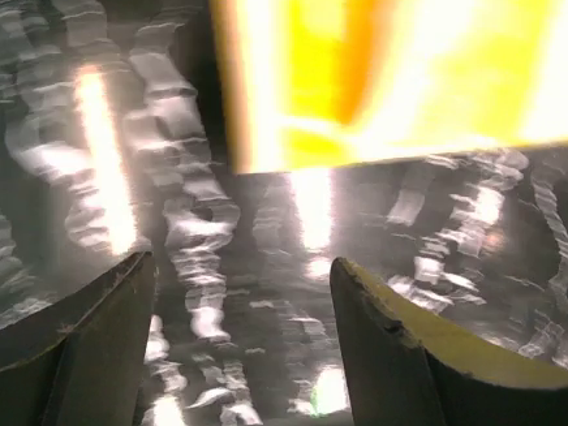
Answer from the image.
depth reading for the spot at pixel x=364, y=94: 24 cm
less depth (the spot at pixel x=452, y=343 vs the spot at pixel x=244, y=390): the spot at pixel x=452, y=343
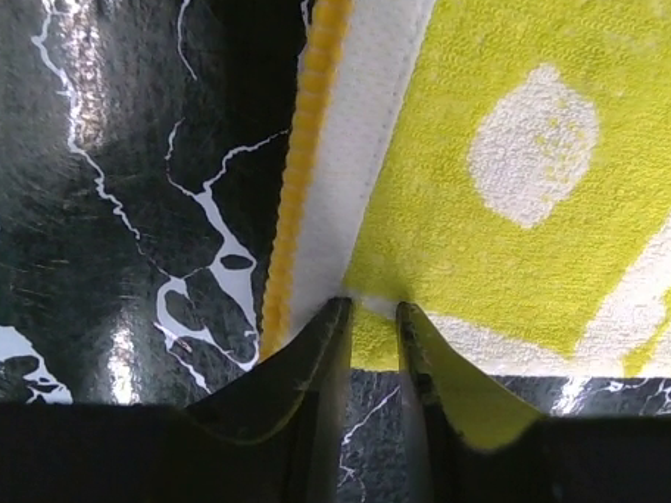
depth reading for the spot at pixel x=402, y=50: 11 cm
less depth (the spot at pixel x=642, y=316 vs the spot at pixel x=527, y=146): the spot at pixel x=527, y=146
